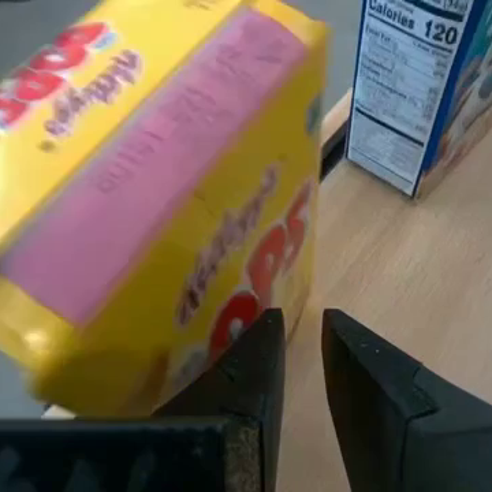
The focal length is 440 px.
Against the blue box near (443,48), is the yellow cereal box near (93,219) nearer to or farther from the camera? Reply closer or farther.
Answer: closer
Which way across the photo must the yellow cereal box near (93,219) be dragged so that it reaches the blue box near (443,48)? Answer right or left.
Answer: right
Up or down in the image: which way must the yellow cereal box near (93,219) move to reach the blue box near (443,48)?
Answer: up
